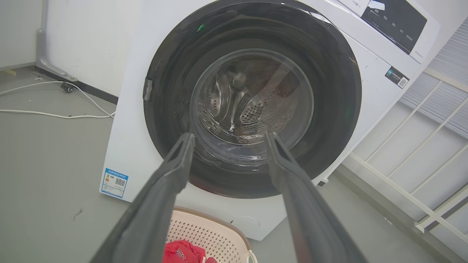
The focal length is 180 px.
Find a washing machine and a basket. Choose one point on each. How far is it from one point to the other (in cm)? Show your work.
Washing machine: pixel (296, 68), depth ≈ 40.1 cm
Basket: pixel (195, 227), depth ≈ 55.5 cm
Difference across the image ≈ 51.7 cm
Depth difference = 55.5 − 40.1 = 15.4 cm
Distance = √(difference across the image² + depth difference²) = √(51.7² + 15.4²) = 53.9 cm
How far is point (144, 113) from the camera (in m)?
0.415
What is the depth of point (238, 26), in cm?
34.5
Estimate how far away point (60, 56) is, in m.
0.928
